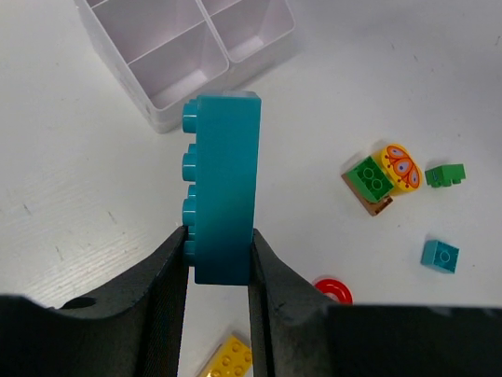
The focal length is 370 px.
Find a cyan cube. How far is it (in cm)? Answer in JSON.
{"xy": [440, 256], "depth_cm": 43.2}
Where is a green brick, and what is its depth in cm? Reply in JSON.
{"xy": [367, 176], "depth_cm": 43.4}
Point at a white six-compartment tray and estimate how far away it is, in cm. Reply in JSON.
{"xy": [169, 52], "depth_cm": 36.9}
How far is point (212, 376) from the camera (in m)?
0.356
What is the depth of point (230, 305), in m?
0.400
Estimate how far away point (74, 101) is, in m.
0.415
